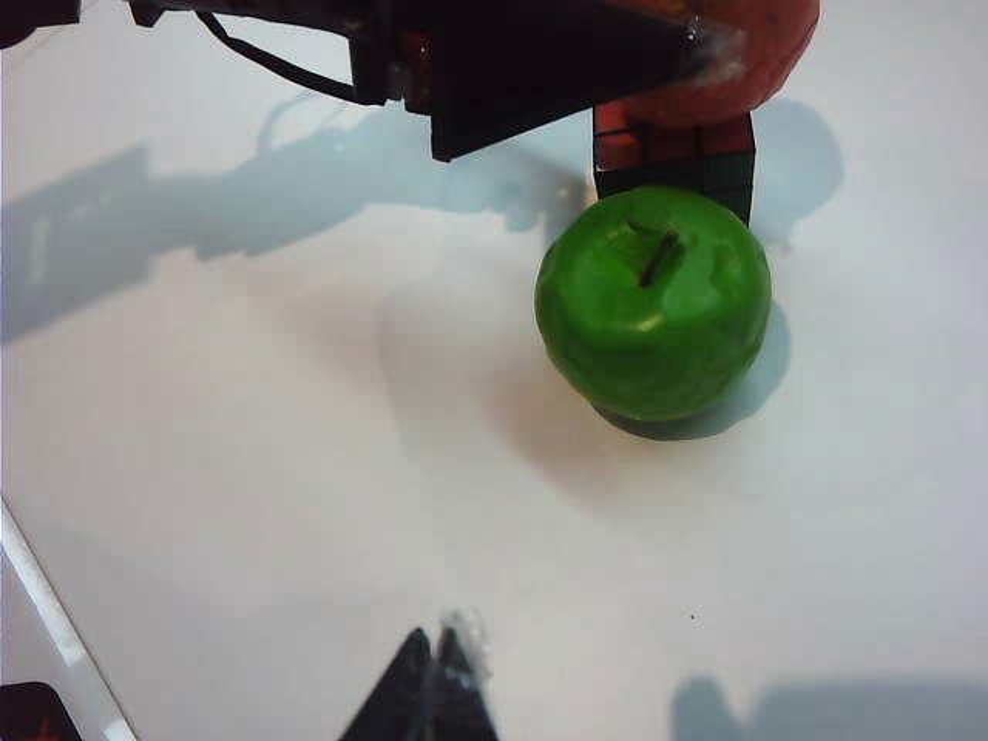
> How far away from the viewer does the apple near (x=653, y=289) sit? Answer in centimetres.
About 22.1 cm.
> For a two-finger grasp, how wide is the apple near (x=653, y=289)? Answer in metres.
About 0.076 m.
